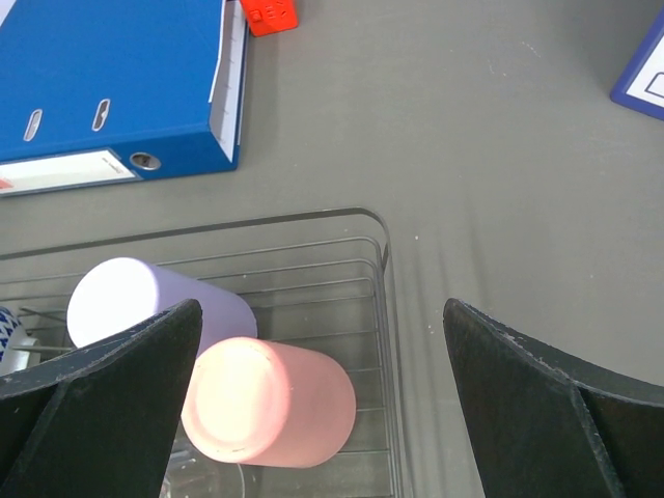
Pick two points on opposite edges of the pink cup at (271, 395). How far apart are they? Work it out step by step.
Real size ≈ 6.0 cm
Edges: (259, 464), (281, 344)
Apparent size = sqrt((281 - 259)^2 + (464 - 344)^2) = 122 px
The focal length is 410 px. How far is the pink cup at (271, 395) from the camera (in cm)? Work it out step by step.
Depth = focal length * real size / apparent size = 410 * 6.0 / 122 = 20.2 cm
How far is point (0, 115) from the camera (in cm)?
43.6
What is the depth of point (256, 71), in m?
0.499
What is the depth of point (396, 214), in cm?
39.4
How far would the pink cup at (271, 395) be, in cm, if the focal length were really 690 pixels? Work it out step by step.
Depth = focal length * real size / apparent size = 690 * 6.0 / 122 = 33.9 cm
